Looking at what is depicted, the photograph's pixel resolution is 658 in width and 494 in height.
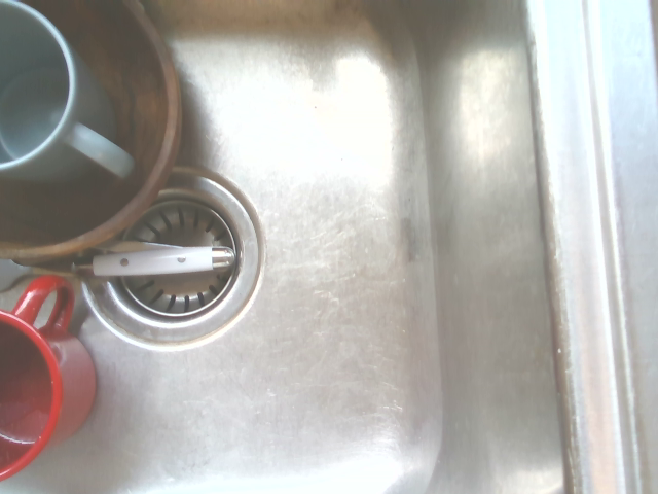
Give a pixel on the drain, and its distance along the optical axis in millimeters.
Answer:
(181,298), 414 millimeters

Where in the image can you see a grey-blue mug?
(41, 98)

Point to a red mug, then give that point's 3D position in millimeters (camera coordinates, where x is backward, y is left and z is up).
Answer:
(41, 387), at (-382, 175, -89)

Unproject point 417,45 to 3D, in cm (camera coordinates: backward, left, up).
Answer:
(-39.0, -5.5, 12.2)

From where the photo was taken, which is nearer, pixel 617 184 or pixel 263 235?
pixel 617 184

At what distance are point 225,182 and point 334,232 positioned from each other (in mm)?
79

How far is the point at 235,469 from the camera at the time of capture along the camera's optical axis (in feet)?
1.31

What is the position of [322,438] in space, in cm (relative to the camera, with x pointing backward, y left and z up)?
(-40.3, 0.5, -12.7)

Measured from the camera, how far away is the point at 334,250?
0.41m

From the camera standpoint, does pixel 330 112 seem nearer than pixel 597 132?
No

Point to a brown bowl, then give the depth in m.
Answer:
[155, 124], 0.390 m

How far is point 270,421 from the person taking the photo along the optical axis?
1.323 ft

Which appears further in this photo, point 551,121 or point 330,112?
point 330,112

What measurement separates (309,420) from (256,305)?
82mm

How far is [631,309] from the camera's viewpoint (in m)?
0.20

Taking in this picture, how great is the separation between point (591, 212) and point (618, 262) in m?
0.02

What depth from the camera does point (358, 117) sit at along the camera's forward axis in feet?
1.36

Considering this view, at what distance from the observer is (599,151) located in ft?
0.68

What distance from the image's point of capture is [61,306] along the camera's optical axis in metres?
0.39

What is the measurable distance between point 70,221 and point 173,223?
2.45 inches

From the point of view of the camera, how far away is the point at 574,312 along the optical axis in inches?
8.17
